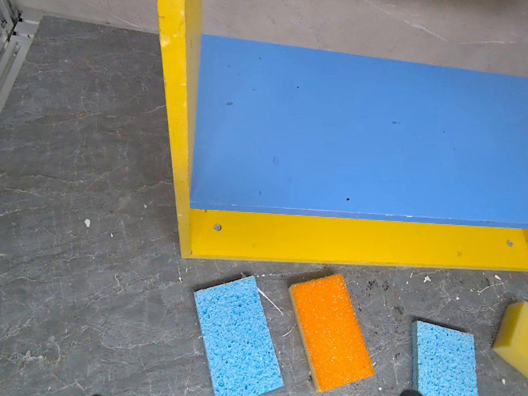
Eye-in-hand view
The segment joining the orange sponge located at <322, 302> and the light blue sponge located at <443, 347> has a length of 16 cm.
The orange sponge located at <322, 302> has a width of 7 cm.
From where the picture was taken, the light blue sponge located at <443, 347> is about 42 cm away.
The depth of the orange sponge located at <322, 302> is 42 cm.
